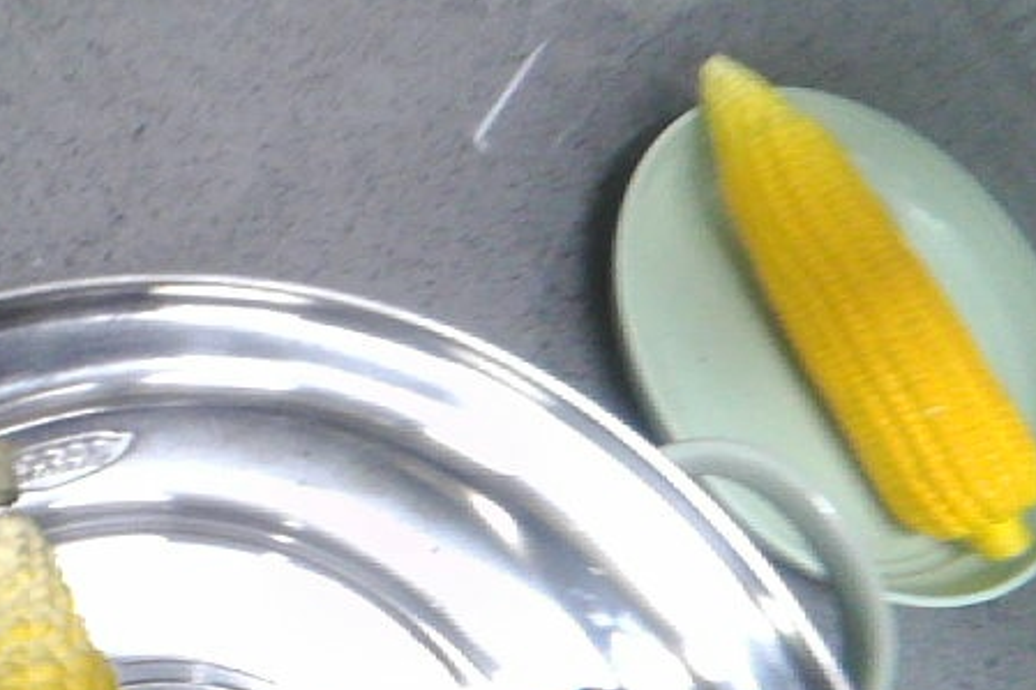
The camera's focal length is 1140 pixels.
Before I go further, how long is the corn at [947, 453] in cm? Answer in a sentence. That's around 20 cm.
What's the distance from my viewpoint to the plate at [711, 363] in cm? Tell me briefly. Around 41 cm.
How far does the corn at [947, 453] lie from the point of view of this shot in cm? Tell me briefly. Roughly 39 cm from the viewpoint.
